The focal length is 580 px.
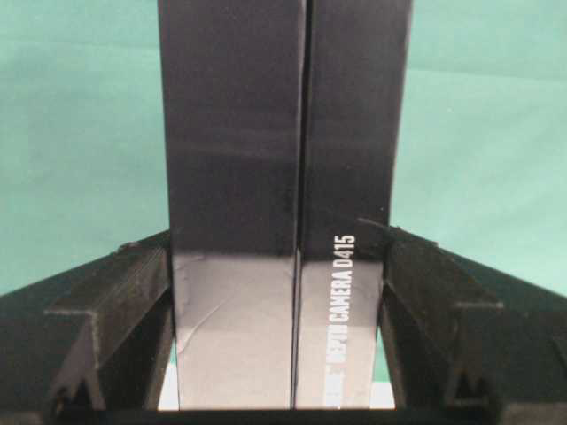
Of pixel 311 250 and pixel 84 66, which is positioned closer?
pixel 311 250

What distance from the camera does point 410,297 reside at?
0.407ft

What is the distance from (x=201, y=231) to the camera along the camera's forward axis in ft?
0.42

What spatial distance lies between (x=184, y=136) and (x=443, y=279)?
0.194 ft

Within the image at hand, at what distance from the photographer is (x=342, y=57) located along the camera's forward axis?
111 millimetres

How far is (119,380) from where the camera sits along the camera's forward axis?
4.58 inches

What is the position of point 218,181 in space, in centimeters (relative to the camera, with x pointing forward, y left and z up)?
(12.4, 1.3, 0.8)

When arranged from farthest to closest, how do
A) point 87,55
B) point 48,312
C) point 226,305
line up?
point 87,55, point 226,305, point 48,312

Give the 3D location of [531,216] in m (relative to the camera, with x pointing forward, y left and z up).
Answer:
(0.391, -0.170, 0.003)

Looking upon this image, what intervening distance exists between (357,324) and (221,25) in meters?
0.08

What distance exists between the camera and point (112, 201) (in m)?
0.38

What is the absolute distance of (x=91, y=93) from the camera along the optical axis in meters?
0.35

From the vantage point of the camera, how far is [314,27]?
10.8 cm

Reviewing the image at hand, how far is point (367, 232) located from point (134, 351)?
0.06 m

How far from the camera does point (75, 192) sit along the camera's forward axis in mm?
378

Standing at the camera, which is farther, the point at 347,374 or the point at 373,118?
the point at 347,374

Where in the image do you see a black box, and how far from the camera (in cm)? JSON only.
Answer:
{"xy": [283, 132], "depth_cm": 11.8}

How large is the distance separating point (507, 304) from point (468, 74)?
0.29m
